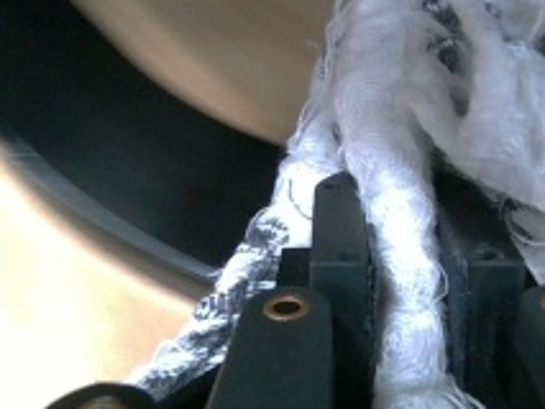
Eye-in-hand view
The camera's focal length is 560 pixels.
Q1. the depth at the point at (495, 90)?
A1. about 0.088 metres

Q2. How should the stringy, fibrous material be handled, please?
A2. Please grip it gently and move it slowly, so that its loose fibres don't snag or pull apart.

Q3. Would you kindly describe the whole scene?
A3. A black gripper is close to the camera, with frayed, stringy material between and around its jaws. Some of the strands have a dark pattern mixed in. Behind them is a blurry, curved black shape against a pale tan background.

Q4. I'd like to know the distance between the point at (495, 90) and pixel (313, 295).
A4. about 0.047 metres

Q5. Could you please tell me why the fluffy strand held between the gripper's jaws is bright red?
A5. The strand between the jaws is actually white, not red.

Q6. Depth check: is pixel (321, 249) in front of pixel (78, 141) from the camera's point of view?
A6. yep

